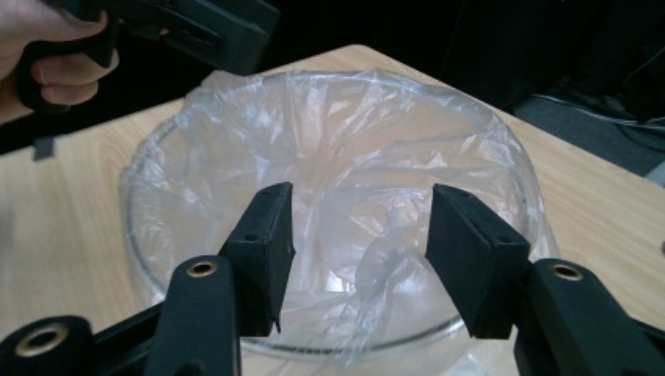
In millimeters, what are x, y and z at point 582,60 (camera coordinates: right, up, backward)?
(1257, 640, -1695)

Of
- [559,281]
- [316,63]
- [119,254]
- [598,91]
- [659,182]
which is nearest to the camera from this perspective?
[559,281]

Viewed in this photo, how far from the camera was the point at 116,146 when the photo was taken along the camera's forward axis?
0.42 meters

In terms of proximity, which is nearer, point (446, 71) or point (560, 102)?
point (446, 71)

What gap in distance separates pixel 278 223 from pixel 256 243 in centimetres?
1.3

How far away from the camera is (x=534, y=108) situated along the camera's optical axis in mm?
1691

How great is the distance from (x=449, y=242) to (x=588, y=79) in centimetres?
211.7

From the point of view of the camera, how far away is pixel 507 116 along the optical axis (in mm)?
462

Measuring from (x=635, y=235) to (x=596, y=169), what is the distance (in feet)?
0.31

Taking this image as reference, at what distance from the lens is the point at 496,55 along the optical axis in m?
1.39

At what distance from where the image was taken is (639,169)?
135.8cm

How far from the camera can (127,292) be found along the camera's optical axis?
0.28 m

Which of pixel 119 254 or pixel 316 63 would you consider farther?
pixel 316 63

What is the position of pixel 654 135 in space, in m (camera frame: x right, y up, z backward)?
(1.452, 0.235, -1.524)

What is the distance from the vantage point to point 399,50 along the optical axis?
1.46 meters

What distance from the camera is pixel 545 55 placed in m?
1.54

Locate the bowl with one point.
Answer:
[330,347]

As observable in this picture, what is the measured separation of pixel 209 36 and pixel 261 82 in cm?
5.7
